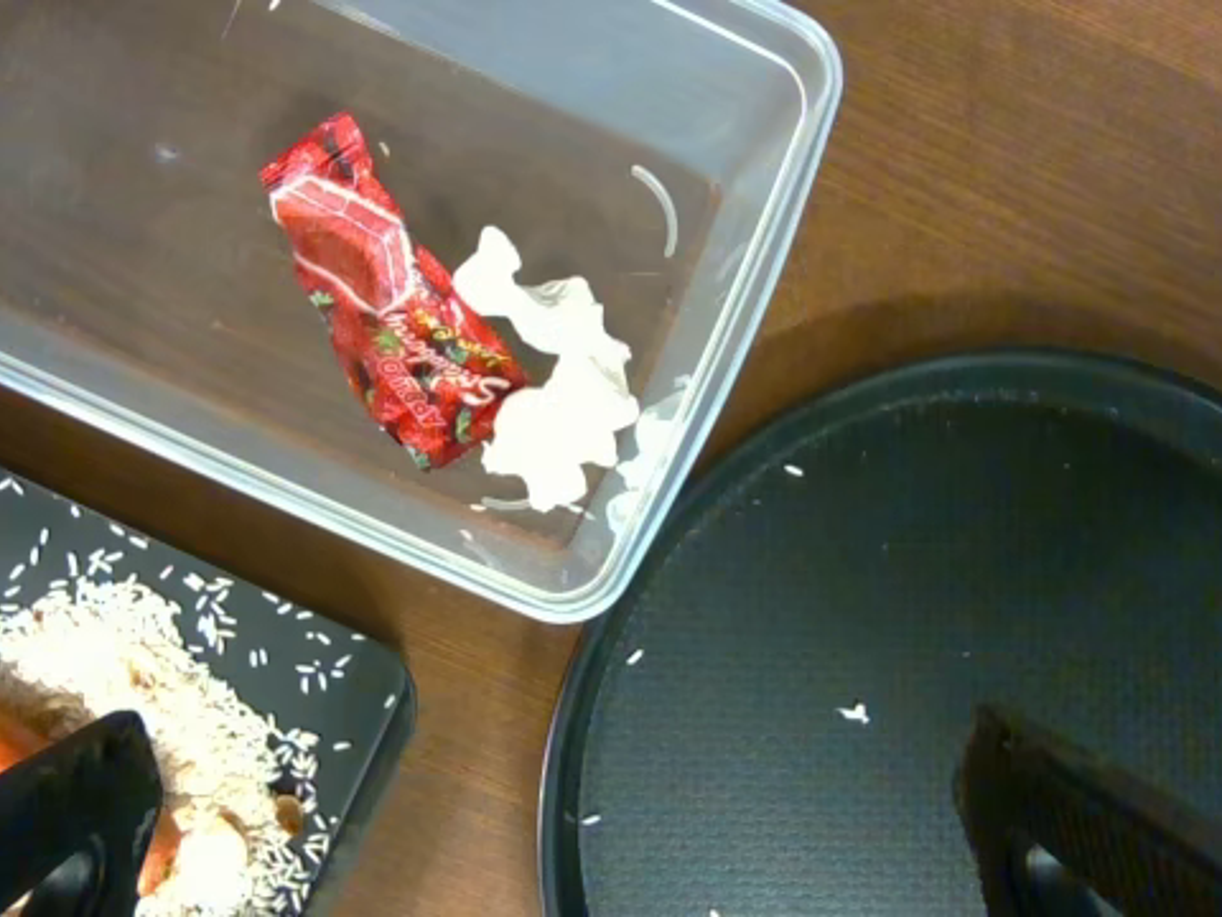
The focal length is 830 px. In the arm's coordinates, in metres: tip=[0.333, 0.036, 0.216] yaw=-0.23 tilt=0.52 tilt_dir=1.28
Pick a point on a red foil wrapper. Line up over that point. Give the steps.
Red foil wrapper: pixel (428, 365)
Going straight down, the gripper lands at: (542, 616)
Gap right in the picture ≈ -0.043 m
Gap up in the picture ≈ 0.083 m
Picture right, in the arm's axes = (cos(yaw), sin(yaw)) = (cos(-0.23), sin(-0.23)) = (0.974, -0.228)
Picture up, in the arm's axes = (-sin(yaw), cos(yaw)) = (0.228, 0.974)
Move = gap right × picture right + gap up × picture up = -0.043 × (0.974, -0.228) + 0.083 × (0.228, 0.974) = (-0.023, 0.091) m
New position = tip + move = (0.333, 0.036) + (-0.023, 0.091) = (0.310, 0.127) m
Length of the move = √((-0.023)² + 0.091²) = 0.094 m
Lined up before the move (within 0.02 m)? 0.094 ≥ 0.02, so no
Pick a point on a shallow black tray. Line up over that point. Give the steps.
Shallow black tray: pixel (1024, 531)
Going straight down, the gripper lands at: (542, 616)
Gap right in the picture ≈ 0.192 m
Gap up in the picture ≈ 0.022 m
Picture right, in the arm's axes = (cos(yaw), sin(yaw)) = (cos(-0.23), sin(-0.23)) = (0.974, -0.228)
Picture up, in the arm's axes = (-sin(yaw), cos(yaw)) = (0.228, 0.974)
Move = gap right × picture right + gap up × picture up = 0.192 × (0.974, -0.228) + 0.022 × (0.228, 0.974) = (0.192, -0.022) m
New position = tip + move = (0.333, 0.036) + (0.192, -0.022) = (0.525, 0.014) m
Length of the move = √(0.192² + (-0.022)²) = 0.193 m
Lined up before the move (within 0.02 m)? 0.193 ≥ 0.02, so no
